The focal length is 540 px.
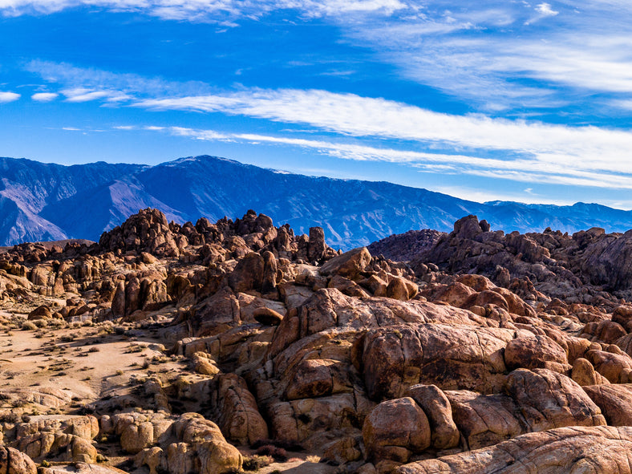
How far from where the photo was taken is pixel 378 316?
4580cm

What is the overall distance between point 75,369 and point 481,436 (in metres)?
32.6

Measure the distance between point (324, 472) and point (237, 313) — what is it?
1162 inches

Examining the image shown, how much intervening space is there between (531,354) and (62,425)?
30.4 m

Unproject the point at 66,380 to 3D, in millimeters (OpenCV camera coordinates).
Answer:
(-19439, 11242, 41035)

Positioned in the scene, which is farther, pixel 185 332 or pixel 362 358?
pixel 185 332

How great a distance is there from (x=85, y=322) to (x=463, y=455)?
5737 centimetres

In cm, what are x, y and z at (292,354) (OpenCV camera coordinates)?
(-183, 908, 4121)

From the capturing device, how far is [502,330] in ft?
135

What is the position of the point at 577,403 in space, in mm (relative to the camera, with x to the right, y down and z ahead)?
(14788, 9448, 31157)

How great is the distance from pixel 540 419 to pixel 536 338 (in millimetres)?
9993

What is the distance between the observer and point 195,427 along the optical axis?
30.9 m

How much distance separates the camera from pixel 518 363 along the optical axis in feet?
122

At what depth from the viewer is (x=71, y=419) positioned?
31.7m

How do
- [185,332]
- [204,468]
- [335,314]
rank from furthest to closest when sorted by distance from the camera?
[185,332], [335,314], [204,468]

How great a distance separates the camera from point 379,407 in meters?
30.4

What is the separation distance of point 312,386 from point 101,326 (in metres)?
36.3

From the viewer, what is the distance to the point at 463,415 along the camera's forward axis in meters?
30.0

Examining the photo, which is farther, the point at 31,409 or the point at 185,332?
the point at 185,332

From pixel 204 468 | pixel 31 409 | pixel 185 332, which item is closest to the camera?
pixel 204 468

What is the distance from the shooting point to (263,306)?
5731cm

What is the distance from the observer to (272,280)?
66579 mm
